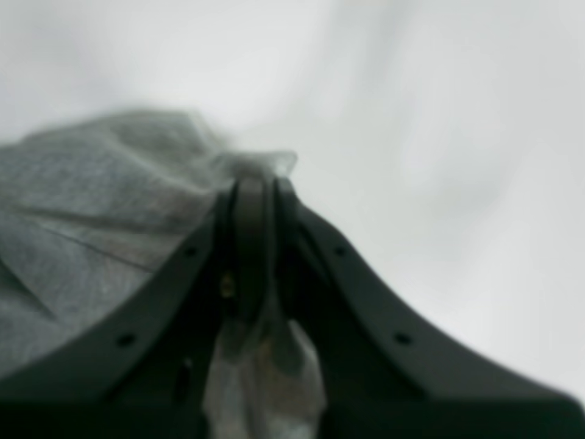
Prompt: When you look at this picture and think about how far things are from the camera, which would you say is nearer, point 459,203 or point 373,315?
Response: point 373,315

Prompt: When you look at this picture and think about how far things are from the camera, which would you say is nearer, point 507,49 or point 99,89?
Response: point 99,89

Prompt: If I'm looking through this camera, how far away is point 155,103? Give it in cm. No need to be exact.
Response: 19 cm

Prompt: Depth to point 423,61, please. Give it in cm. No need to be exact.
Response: 21 cm

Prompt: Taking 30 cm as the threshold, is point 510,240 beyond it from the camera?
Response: no

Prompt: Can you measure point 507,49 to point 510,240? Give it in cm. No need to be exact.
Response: 12 cm

